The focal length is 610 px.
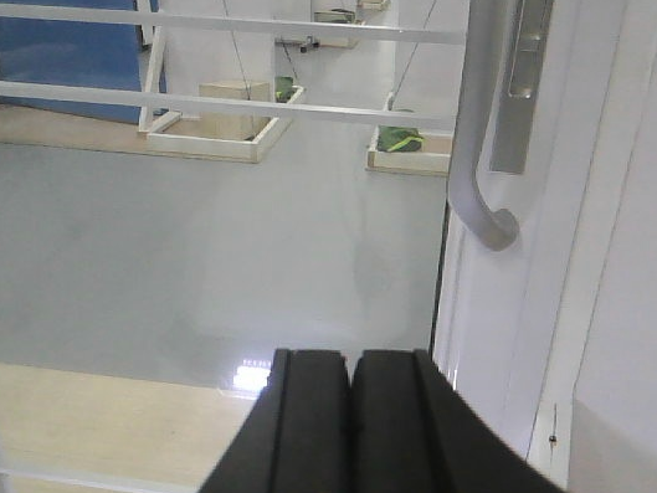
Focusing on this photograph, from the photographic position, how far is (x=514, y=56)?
440 mm

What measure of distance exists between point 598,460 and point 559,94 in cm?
37.1

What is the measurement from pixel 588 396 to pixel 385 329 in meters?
0.199

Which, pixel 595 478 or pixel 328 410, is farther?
pixel 595 478

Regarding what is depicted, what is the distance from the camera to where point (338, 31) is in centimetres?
47.2

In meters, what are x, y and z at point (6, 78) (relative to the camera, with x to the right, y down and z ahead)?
(-0.282, -0.148, 0.546)

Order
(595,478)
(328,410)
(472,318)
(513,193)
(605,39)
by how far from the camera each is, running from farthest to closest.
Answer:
1. (595,478)
2. (472,318)
3. (513,193)
4. (605,39)
5. (328,410)

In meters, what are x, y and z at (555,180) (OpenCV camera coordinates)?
(0.179, -0.052, 0.479)

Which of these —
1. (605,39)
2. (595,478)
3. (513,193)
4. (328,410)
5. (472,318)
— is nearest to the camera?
(328,410)

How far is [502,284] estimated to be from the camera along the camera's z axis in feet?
1.734

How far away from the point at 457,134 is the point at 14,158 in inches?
16.25

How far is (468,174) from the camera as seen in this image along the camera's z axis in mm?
442

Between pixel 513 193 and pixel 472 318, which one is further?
pixel 472 318

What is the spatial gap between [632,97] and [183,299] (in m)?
0.448

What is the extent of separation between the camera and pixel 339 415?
0.311ft

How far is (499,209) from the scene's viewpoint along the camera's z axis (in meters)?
0.490

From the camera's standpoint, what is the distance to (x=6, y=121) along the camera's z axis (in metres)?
0.565

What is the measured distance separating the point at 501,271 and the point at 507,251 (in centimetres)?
2.0

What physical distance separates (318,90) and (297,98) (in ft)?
0.064

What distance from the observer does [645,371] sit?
55.7 cm

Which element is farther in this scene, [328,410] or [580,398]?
[580,398]

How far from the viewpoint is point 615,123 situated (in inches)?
18.11

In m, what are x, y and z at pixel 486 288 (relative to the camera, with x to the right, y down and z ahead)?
(0.137, 0.037, 0.533)
